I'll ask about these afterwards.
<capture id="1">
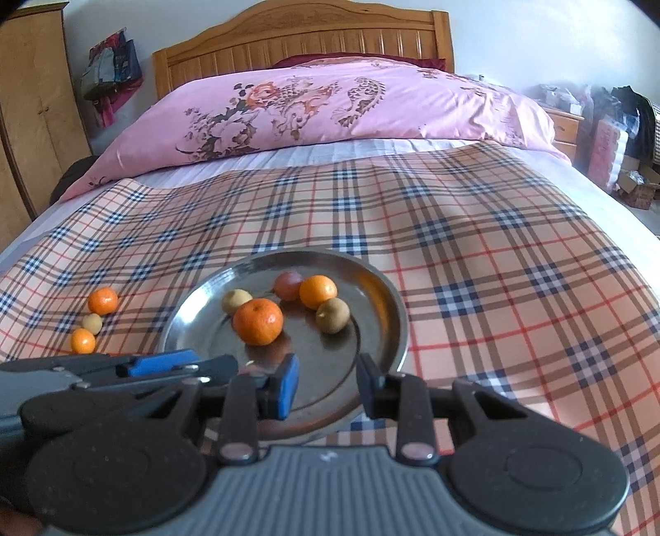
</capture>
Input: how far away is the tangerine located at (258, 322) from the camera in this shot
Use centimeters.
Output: 24.9
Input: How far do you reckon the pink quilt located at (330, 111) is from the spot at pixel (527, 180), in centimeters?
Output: 54.8
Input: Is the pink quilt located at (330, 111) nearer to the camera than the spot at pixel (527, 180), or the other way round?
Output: spot at pixel (527, 180)
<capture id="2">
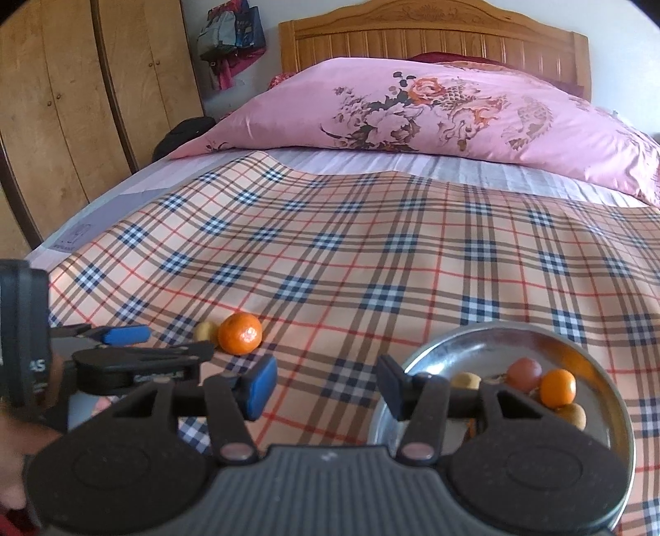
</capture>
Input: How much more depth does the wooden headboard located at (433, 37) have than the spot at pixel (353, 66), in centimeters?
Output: 57.3
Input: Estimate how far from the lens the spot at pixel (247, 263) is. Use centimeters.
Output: 39.8
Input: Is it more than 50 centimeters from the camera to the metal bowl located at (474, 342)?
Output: no
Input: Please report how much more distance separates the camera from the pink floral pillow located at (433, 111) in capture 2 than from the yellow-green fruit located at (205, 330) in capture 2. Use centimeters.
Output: 32.7
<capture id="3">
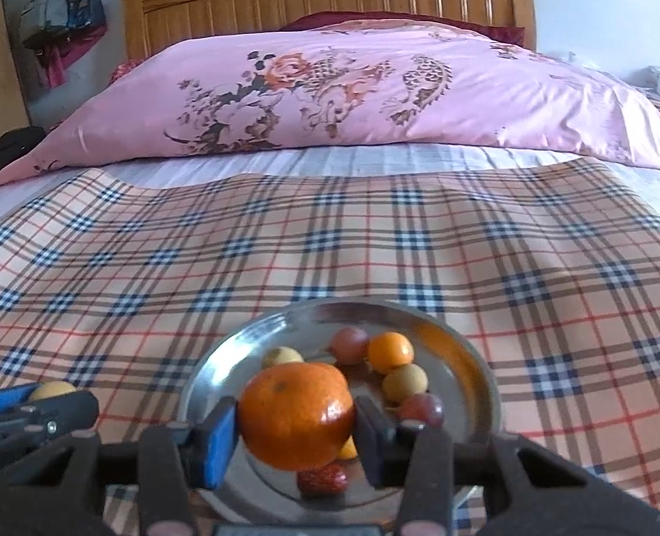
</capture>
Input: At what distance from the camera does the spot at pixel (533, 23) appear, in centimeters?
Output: 163.2
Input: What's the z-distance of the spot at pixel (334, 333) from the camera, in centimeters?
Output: 34.8
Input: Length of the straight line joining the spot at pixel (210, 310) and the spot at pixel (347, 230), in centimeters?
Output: 18.3
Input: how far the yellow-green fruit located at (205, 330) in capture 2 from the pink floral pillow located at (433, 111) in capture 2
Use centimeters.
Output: 67.7
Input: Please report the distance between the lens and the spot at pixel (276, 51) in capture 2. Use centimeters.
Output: 166.5
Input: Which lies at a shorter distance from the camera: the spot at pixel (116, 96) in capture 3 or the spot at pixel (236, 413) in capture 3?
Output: spot at pixel (236, 413) in capture 3
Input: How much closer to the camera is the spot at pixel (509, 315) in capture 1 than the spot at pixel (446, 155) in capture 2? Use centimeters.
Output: 40.8
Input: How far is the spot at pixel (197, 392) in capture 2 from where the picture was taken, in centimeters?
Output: 8.3
